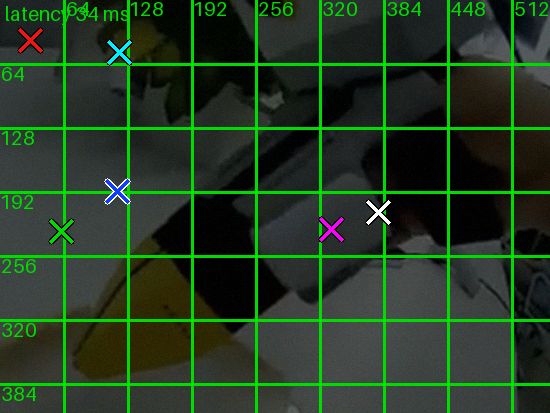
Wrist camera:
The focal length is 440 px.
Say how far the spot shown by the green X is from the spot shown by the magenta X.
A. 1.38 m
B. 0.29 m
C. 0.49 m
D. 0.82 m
B
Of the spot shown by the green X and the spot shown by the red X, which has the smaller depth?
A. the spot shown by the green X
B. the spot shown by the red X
A
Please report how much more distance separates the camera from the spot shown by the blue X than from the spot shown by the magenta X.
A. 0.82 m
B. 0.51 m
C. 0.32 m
C
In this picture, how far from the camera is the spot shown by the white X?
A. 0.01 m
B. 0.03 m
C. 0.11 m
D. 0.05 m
C
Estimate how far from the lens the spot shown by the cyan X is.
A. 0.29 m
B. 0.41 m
B
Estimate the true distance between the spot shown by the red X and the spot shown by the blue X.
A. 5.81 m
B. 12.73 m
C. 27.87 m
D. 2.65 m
D
